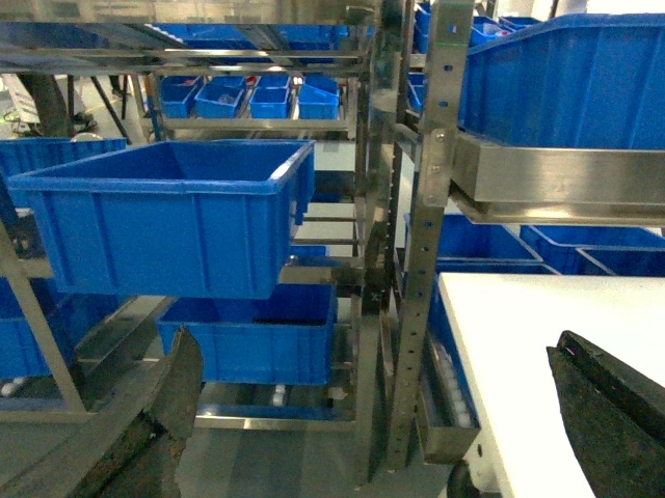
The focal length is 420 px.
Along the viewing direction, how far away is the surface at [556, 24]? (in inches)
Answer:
19.2 inches
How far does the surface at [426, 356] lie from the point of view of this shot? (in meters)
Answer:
1.025 meters
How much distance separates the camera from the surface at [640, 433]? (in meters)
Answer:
0.071 meters
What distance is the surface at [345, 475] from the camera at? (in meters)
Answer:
1.105 meters
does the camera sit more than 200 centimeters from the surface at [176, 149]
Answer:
no
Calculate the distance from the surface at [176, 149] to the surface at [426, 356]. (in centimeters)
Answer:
77.3 centimeters
